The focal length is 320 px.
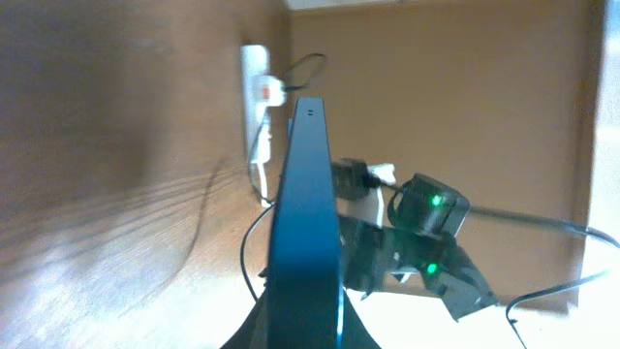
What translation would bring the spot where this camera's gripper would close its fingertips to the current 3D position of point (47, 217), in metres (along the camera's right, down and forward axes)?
(-0.171, -0.006, 0.108)

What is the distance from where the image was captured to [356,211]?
35.1 centimetres

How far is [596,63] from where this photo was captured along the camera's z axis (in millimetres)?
748

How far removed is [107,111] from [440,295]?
1.283 ft

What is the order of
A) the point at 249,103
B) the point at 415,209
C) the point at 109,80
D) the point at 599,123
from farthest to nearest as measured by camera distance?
1. the point at 599,123
2. the point at 249,103
3. the point at 415,209
4. the point at 109,80

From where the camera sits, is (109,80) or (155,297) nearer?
(109,80)

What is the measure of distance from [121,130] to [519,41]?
928mm

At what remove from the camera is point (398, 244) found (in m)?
0.357

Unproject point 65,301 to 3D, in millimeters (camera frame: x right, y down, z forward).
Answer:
(-171, 88, 216)

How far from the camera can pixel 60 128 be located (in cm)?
21.1

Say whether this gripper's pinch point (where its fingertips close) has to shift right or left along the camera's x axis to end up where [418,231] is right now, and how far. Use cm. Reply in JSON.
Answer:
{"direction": "right", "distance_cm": 12.9}

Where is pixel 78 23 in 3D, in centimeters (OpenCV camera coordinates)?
(-16.7, -10.9, 22.5)

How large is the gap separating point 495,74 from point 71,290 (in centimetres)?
95.2

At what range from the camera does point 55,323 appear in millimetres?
209

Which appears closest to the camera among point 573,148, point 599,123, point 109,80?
point 109,80

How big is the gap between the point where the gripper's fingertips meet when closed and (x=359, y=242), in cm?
24.1

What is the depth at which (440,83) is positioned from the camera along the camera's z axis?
85.3 cm

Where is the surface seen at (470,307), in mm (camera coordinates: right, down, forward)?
(190, 158, 371)

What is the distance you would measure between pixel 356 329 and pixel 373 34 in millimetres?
936

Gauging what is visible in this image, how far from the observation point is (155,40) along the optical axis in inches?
12.12

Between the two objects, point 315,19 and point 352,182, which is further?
point 315,19

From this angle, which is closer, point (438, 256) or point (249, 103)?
point (438, 256)

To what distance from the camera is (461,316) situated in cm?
37.7

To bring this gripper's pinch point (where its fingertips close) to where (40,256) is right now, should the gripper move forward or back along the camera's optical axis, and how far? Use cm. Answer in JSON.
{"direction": "forward", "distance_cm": 10.4}

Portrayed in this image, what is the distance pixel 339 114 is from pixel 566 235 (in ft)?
2.254

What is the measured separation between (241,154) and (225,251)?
0.532ft

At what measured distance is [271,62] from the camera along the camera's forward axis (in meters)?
0.711
